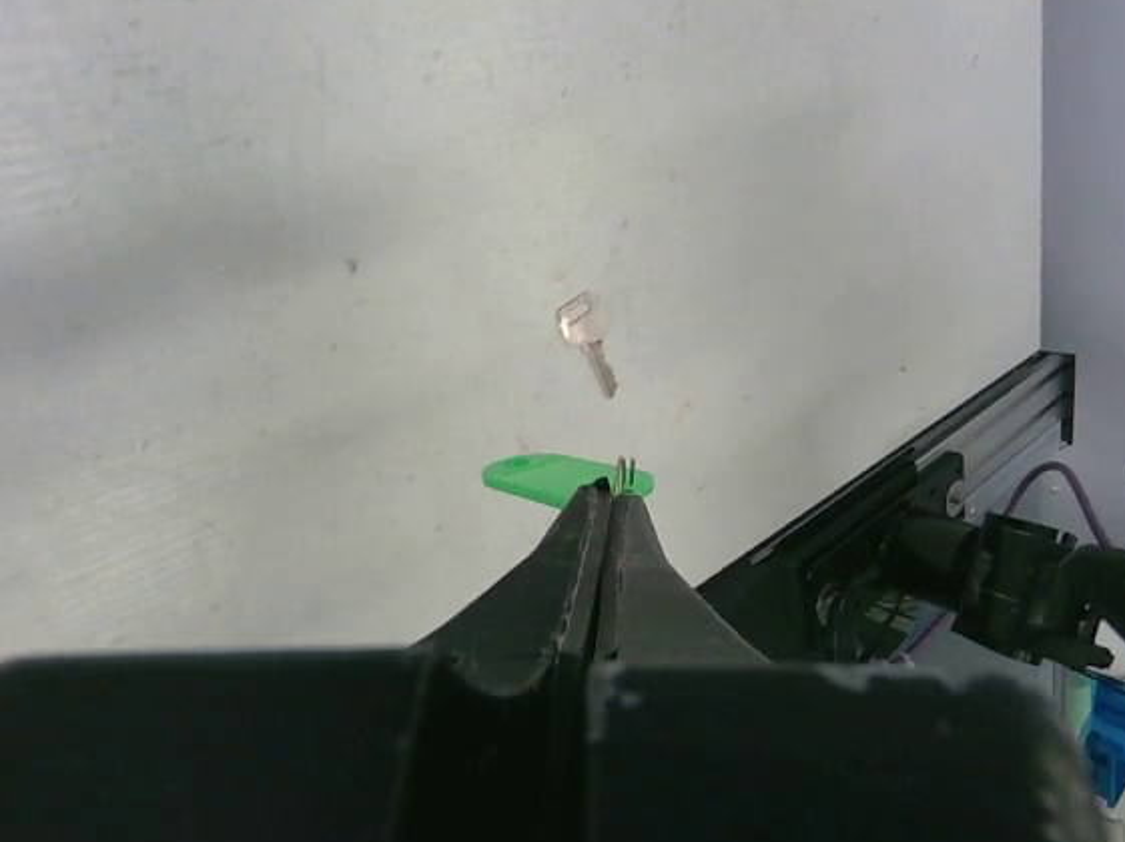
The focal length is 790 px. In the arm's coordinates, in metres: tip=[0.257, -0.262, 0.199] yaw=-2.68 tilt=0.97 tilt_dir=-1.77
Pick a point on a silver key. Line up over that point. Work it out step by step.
Silver key: at (576, 315)
Where the gripper would land: (291, 393)
Offset right in the image: about 0.126 m
Offset up in the image: about 0.024 m
Image right, in the arm's axes = (cos(yaw), sin(yaw)) = (cos(-2.68), sin(-2.68)) = (-0.895, -0.445)
Image up, in the arm's axes = (-sin(yaw), cos(yaw)) = (0.445, -0.895)
Move = offset right * image right + offset up * image up = 0.126 * (-0.895, -0.445) + 0.024 * (0.445, -0.895) = (-0.102, -0.078) m
New position = tip + move = (0.257, -0.262) + (-0.102, -0.078) = (0.155, -0.340) m
Length of the move = sqrt((-0.102)^2 + (-0.078)^2) = 0.128 m
Lined up to begin with (within 0.02 m)? 0.128 >= 0.02, so no
